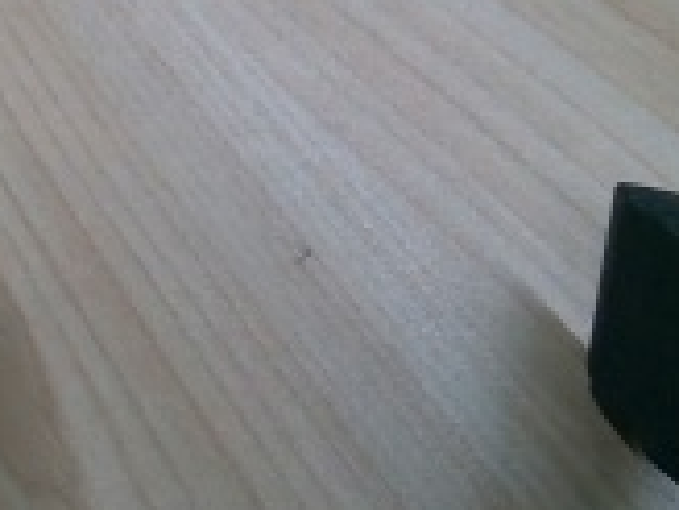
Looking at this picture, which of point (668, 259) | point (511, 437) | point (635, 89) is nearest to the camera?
point (668, 259)

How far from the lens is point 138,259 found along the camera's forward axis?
0.11 m

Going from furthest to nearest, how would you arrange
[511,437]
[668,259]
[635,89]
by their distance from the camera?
[635,89], [511,437], [668,259]

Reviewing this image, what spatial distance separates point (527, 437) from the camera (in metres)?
0.10

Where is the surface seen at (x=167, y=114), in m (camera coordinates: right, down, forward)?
(-0.023, -0.018, 0.116)

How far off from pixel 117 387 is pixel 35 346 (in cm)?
1.1

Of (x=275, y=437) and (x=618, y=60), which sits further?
(x=618, y=60)

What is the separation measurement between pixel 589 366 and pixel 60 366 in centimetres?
6.0

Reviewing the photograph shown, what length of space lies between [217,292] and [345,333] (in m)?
0.02

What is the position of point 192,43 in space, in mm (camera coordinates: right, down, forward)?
(-20, -29, 121)

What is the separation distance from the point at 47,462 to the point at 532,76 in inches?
3.15

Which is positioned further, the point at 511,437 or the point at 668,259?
the point at 511,437

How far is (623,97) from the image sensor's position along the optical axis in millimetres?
127

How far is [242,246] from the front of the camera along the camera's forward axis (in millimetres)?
109

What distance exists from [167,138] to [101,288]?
2.2 centimetres

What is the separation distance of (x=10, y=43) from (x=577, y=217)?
0.08 m

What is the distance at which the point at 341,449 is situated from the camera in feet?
0.33

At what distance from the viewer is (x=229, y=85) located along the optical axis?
0.390 ft

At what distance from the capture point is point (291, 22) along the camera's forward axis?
12.5cm

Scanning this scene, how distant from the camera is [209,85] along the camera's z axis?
0.12 metres

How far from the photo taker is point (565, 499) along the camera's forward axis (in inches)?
4.07

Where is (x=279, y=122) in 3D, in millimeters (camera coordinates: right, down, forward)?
(-8, -17, 118)
